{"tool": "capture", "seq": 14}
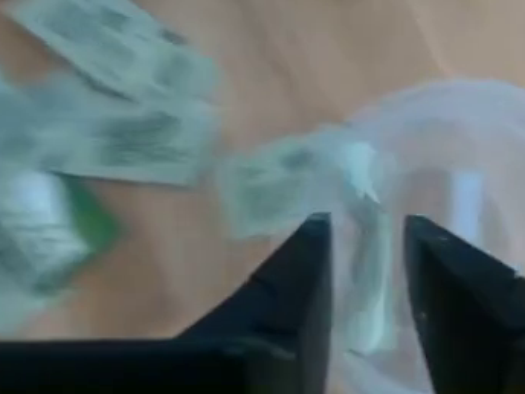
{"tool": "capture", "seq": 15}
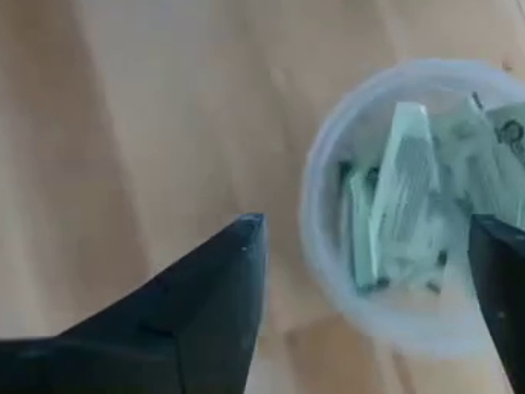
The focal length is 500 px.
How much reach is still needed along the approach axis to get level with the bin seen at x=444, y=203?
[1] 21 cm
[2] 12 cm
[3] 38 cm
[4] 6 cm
[4] 6 cm

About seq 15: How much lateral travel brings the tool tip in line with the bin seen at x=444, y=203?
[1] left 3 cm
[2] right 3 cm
[2] right 3 cm

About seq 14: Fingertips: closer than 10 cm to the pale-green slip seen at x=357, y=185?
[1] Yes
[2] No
[1] Yes

